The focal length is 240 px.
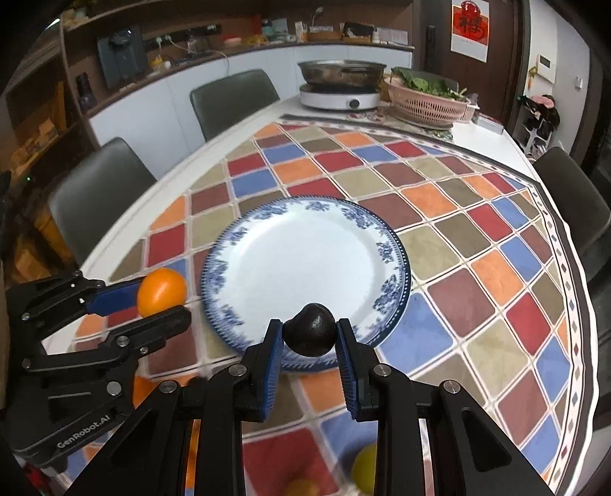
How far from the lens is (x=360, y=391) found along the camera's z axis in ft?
0.226

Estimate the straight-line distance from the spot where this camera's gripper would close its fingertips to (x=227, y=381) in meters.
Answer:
0.066

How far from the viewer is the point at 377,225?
263 mm

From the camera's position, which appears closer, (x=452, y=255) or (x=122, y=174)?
(x=452, y=255)

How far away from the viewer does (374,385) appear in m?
0.073

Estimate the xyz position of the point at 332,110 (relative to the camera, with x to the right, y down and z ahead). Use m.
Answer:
(0.065, -0.437, 0.571)

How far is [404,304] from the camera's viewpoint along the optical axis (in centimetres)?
19.8

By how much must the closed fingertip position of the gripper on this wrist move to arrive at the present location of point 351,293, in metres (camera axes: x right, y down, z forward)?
(0.039, -0.007, 0.093)

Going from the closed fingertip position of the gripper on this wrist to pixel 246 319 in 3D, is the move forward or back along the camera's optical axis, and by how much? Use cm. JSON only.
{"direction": "forward", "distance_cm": 8.1}

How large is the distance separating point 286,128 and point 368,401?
1.862ft

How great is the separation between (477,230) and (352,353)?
0.967 feet

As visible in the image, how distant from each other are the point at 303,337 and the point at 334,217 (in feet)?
0.640

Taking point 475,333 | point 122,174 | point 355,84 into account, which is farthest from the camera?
point 122,174

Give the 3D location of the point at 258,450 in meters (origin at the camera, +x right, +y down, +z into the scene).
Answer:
(-0.041, 0.152, 0.143)

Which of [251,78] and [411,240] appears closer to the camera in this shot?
[411,240]

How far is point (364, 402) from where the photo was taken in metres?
0.065

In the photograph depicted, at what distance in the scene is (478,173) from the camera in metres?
0.358

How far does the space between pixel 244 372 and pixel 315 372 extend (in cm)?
10.8

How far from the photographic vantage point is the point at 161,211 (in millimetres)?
339

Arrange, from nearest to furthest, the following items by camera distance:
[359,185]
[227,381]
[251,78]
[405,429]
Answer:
[405,429], [227,381], [359,185], [251,78]

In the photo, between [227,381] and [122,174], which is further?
[122,174]

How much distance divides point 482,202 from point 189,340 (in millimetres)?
454

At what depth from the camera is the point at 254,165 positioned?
0.392 m

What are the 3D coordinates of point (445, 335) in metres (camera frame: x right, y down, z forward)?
(0.130, 0.069, 0.191)

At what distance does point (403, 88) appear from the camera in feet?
1.325

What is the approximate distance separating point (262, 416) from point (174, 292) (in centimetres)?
9.8

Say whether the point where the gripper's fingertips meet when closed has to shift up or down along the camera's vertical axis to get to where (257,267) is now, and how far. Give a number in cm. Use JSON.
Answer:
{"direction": "up", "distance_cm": 3.2}
